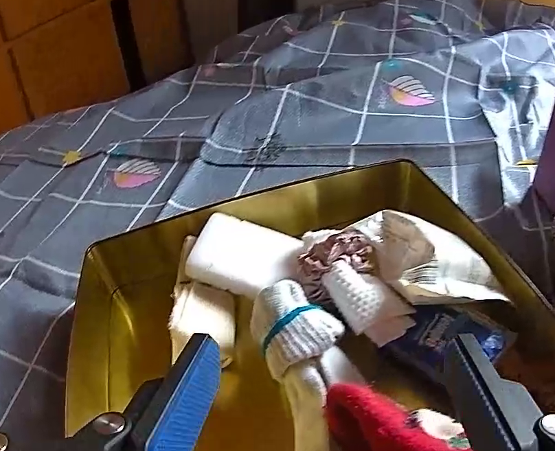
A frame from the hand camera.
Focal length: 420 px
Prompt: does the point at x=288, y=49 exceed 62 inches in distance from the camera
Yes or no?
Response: No

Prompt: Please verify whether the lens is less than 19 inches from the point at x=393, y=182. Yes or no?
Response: Yes

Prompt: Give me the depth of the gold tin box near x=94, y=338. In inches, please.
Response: 11 inches

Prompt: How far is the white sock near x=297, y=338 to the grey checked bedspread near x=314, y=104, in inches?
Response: 14 inches

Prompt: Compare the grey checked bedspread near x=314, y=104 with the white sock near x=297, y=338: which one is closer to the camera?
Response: The white sock

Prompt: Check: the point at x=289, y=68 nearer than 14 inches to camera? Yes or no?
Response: No

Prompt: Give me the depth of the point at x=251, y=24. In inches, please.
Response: 44 inches

